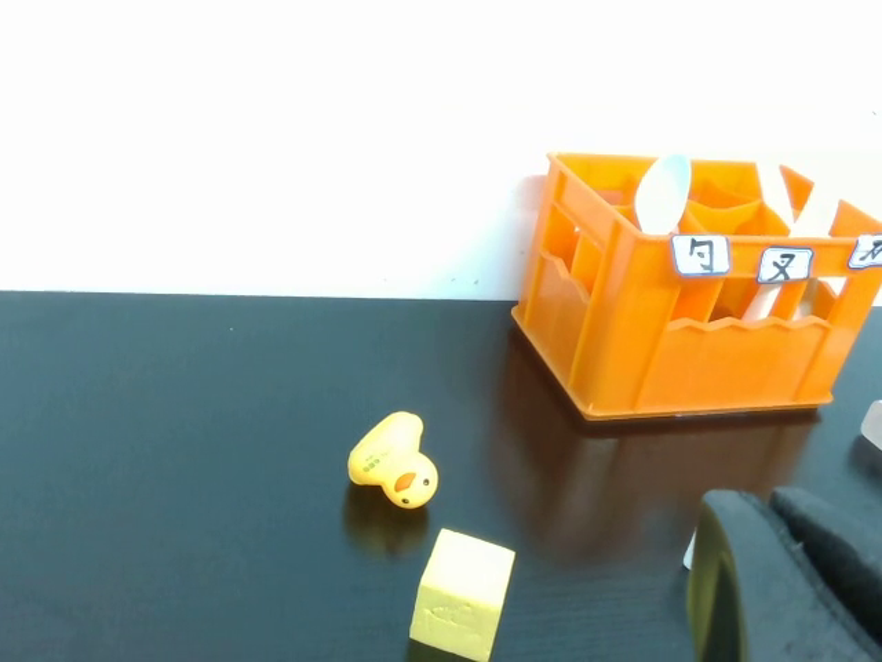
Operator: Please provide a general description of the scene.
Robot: A dark tabletop stands against a bright white background, with an orange divided crate holding pale utensils towards the right. A yellow toy duck and a pale yellow block rest on the table in front of it. Part of a dark gripper is visible in the lower right corner.
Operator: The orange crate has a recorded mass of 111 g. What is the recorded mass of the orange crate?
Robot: The recorded mass of the orange crate is 111 g.
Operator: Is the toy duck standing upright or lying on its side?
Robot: The toy duck is lying on its side.
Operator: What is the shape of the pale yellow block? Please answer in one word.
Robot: Cube
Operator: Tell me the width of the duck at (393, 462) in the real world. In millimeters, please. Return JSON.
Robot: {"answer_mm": 42}
